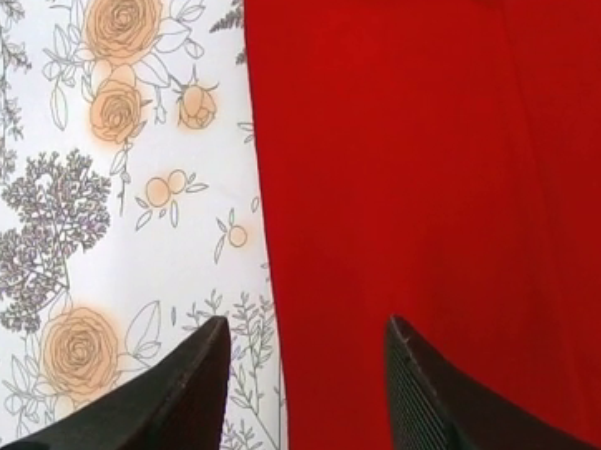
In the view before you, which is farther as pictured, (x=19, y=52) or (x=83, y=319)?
(x=19, y=52)

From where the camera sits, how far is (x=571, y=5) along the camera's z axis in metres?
0.23

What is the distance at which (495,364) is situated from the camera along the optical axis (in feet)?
0.73

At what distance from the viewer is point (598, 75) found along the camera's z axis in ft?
0.72

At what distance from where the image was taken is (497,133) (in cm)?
22.9

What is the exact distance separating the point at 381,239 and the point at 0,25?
213 millimetres

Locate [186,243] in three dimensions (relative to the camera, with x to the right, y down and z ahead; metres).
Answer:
(-0.047, 0.008, 0.268)

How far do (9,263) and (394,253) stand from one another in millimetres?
178

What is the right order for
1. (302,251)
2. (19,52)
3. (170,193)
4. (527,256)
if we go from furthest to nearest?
(19,52)
(170,193)
(302,251)
(527,256)

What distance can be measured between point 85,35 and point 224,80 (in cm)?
7.6

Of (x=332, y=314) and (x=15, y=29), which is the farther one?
(x=15, y=29)

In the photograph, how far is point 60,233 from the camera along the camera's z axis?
29.0cm

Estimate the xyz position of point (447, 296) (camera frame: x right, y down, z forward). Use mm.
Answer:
(52, 25, 229)

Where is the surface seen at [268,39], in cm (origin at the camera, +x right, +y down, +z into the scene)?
(-1.3, -7.3, 25.9)

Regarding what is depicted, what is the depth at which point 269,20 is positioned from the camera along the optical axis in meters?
0.26

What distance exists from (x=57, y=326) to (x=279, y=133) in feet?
0.43

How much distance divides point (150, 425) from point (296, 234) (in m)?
0.16

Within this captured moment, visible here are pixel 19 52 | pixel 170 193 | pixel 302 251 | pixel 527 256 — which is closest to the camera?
pixel 527 256

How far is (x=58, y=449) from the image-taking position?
0.245 ft

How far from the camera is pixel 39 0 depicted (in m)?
0.31

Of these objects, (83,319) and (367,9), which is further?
(83,319)

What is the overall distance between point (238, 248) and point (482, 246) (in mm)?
94

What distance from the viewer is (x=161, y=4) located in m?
0.28
